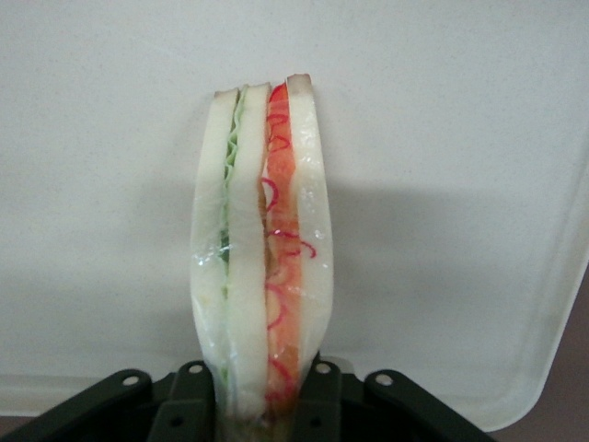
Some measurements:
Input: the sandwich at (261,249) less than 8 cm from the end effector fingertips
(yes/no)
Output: Yes.
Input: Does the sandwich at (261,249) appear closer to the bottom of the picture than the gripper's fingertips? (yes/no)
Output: No.
